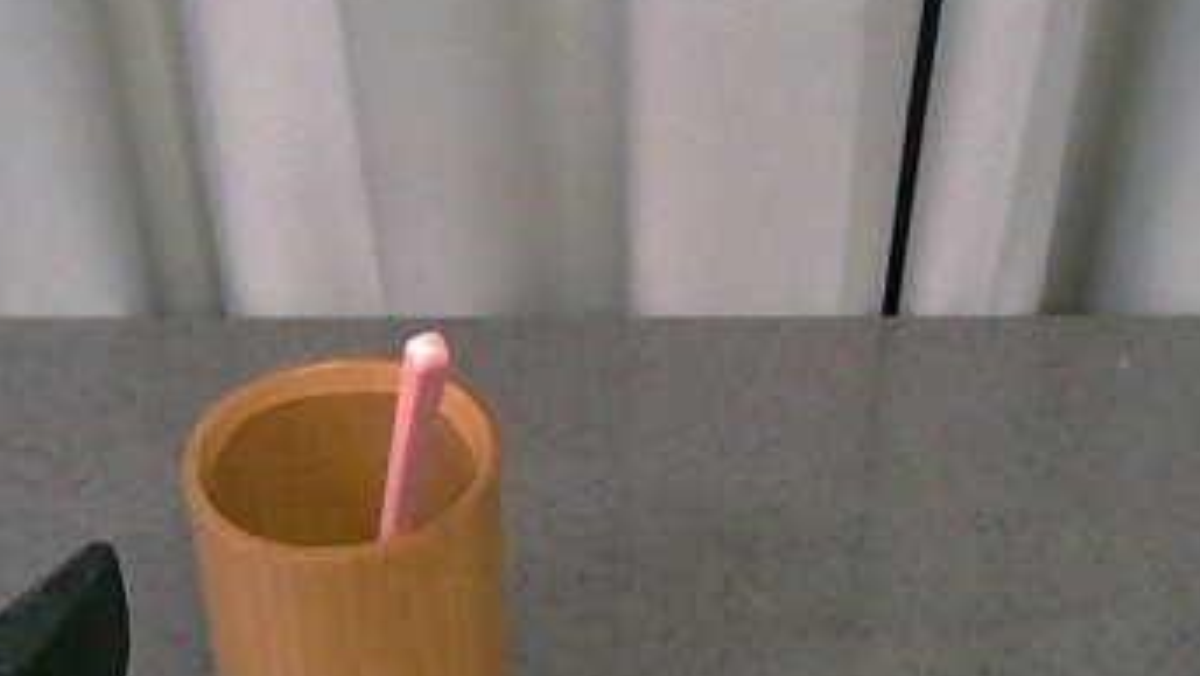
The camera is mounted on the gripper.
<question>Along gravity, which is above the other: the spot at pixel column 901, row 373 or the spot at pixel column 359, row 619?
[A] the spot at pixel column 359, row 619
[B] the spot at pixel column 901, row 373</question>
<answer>A</answer>
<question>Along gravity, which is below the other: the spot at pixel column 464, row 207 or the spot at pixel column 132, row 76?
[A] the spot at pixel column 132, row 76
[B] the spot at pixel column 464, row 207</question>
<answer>B</answer>
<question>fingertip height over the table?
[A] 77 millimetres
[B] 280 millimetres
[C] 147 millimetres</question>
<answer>B</answer>
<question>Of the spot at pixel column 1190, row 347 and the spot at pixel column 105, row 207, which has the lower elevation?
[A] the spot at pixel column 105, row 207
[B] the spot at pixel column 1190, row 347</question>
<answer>B</answer>
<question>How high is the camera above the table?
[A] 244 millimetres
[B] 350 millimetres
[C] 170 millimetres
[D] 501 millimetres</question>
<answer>B</answer>
